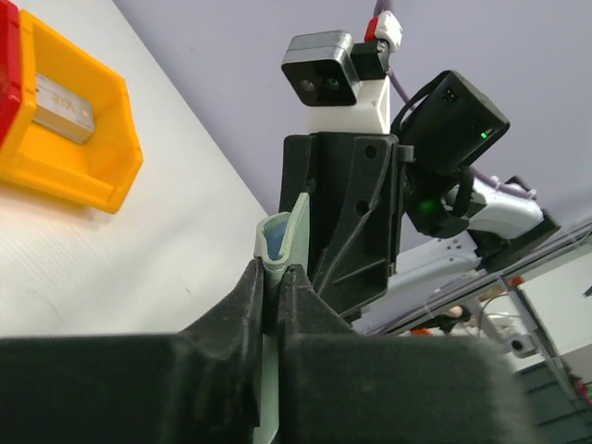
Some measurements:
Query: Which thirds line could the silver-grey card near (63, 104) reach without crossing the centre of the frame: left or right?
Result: Left.
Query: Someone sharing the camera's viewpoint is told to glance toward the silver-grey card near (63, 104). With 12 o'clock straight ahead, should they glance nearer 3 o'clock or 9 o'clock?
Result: 9 o'clock.
